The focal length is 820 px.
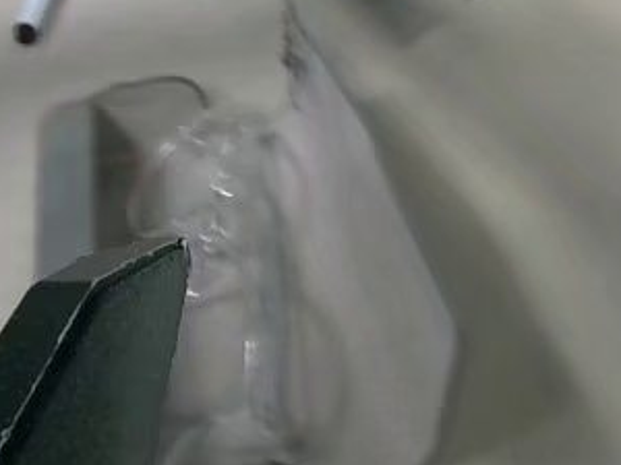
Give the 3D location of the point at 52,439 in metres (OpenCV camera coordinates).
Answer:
(-0.021, 0.017, 0.070)

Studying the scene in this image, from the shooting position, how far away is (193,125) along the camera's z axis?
0.276 meters

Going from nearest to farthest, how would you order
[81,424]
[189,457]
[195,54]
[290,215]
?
[81,424], [189,457], [290,215], [195,54]

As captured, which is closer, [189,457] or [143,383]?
[143,383]

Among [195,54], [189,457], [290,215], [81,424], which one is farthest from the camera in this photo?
[195,54]

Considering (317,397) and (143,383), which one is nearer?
(143,383)

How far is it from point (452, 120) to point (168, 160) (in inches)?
3.82

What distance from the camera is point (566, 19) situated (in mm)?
314

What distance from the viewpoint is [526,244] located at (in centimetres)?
23.8

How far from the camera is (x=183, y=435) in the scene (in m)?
0.203

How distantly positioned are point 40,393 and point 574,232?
0.198 meters

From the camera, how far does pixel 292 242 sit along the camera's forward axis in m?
0.240

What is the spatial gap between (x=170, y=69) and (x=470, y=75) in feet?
0.377

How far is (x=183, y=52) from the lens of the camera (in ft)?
1.056

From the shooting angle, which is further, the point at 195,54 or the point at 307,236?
the point at 195,54

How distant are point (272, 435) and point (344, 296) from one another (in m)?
0.044

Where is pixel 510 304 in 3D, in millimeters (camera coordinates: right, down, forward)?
(55, 20, 224)

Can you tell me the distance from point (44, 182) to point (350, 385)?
119mm

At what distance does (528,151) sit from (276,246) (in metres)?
0.090

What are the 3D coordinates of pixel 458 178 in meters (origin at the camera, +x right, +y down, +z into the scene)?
(0.048, -0.017, 0.261)

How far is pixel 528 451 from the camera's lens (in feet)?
0.632

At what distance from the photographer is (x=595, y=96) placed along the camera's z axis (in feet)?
0.923

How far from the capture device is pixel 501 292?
0.228 meters
